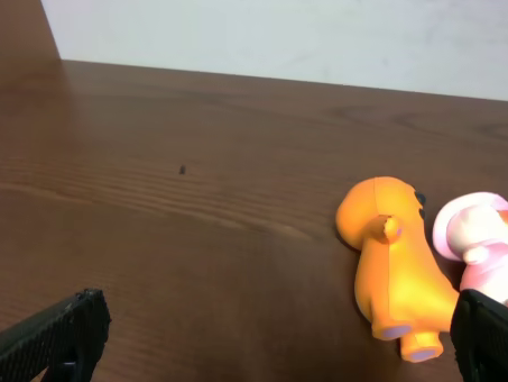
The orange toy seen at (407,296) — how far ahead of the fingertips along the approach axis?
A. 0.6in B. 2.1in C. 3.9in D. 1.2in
C
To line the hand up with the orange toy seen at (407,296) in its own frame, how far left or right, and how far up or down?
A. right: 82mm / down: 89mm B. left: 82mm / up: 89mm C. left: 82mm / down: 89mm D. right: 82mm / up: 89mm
A
